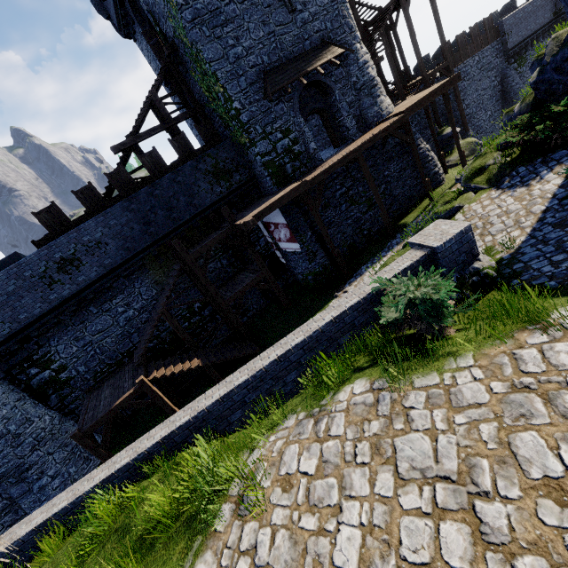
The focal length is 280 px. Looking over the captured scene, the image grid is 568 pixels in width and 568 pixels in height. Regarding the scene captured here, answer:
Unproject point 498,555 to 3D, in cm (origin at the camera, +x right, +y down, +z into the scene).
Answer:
(173, 219, 229)

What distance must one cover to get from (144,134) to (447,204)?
16568 mm

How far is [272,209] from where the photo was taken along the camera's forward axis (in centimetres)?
1402

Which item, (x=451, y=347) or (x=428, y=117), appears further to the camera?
(x=428, y=117)

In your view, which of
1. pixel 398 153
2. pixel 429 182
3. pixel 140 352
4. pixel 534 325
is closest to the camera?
pixel 534 325

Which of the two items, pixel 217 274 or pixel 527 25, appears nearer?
pixel 217 274

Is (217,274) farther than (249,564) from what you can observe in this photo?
Yes

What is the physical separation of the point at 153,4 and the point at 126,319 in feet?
55.8

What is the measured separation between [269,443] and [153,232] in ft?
48.1

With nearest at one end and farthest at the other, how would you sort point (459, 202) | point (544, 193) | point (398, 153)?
1. point (544, 193)
2. point (459, 202)
3. point (398, 153)

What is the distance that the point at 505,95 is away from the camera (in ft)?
92.9

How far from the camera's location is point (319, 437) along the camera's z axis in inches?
158

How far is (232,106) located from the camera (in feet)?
50.5

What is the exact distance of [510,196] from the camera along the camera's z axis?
398 inches

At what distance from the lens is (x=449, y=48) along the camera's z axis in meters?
24.8

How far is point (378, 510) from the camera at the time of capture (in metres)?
2.95

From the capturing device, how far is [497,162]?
1202cm

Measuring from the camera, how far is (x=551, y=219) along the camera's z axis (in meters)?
7.91

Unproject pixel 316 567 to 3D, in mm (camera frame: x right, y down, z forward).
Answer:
(323, 2832, 2836)

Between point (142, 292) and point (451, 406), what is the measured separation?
16.9 meters

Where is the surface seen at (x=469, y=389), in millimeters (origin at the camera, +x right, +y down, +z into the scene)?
(2266, 1288, 3479)

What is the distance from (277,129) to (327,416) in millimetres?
16432

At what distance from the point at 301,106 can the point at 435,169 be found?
1018cm
